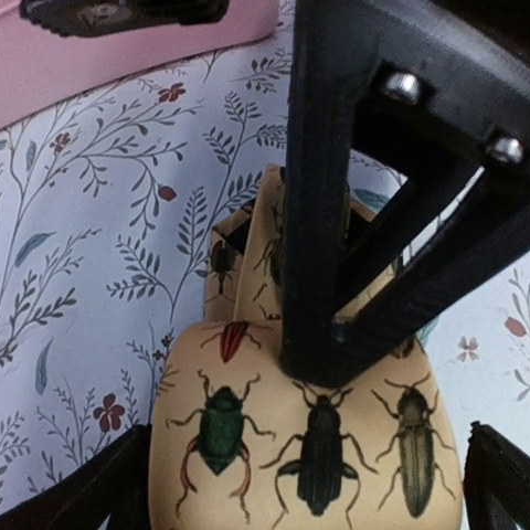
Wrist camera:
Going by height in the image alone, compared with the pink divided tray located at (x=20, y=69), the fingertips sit lower.
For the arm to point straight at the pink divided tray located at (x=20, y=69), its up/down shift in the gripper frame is 12.3 cm up.
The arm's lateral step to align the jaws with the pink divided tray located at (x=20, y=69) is 17.9 cm left.
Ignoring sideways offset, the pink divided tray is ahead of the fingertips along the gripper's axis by 13.5 cm.
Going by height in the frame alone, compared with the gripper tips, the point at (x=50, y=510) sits lower.
